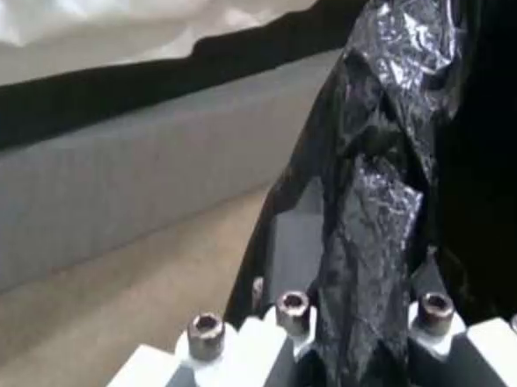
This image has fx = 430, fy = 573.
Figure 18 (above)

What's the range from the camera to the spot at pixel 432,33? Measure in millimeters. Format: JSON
{"result_mm": 124}
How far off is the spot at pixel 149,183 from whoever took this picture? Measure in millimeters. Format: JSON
{"result_mm": 584}
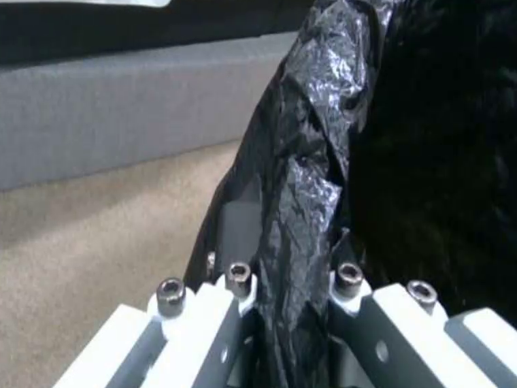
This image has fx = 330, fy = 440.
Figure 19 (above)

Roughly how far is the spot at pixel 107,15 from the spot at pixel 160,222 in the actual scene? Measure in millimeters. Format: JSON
{"result_mm": 257}
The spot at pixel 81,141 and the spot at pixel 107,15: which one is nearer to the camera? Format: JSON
{"result": "spot at pixel 107,15"}
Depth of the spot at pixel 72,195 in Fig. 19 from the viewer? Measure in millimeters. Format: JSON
{"result_mm": 506}
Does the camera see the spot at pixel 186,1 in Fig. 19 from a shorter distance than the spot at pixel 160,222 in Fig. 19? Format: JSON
{"result": true}
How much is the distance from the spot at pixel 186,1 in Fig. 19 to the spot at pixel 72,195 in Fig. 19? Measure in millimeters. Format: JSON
{"result_mm": 283}
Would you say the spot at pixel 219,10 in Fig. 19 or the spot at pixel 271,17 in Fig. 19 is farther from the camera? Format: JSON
{"result": "spot at pixel 271,17 in Fig. 19"}
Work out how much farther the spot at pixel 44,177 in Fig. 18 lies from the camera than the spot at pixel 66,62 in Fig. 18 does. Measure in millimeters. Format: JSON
{"result_mm": 76}
